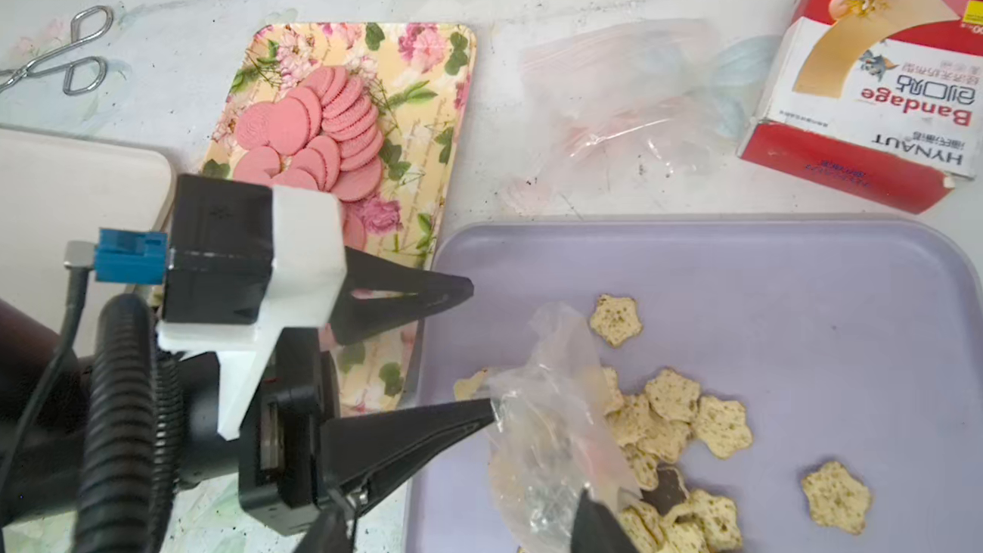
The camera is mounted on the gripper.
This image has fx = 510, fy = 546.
To tow the purple tray at column 821, row 319 toward the nearer side edge of the picture, do you pull it right?
[1] yes
[2] no
Answer: [1]
If a spotlight crossed the photo starting at the left edge, would it light the purple tray at column 821, row 319 after or before lighting the centre?
[1] after
[2] before
Answer: [1]
